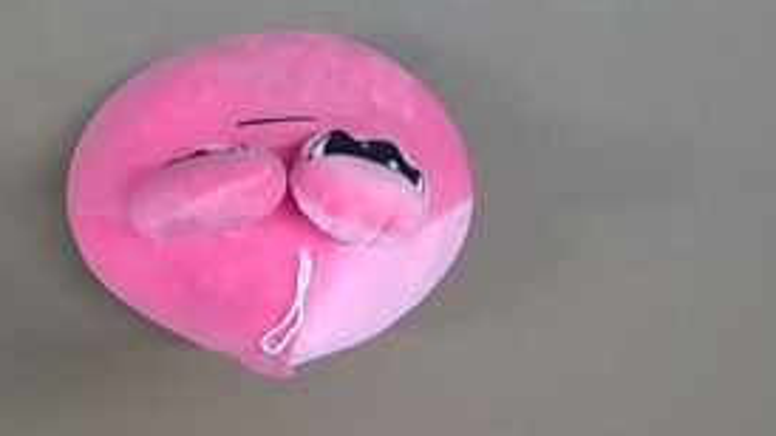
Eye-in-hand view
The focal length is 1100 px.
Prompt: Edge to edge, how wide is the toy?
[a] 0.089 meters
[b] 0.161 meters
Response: b

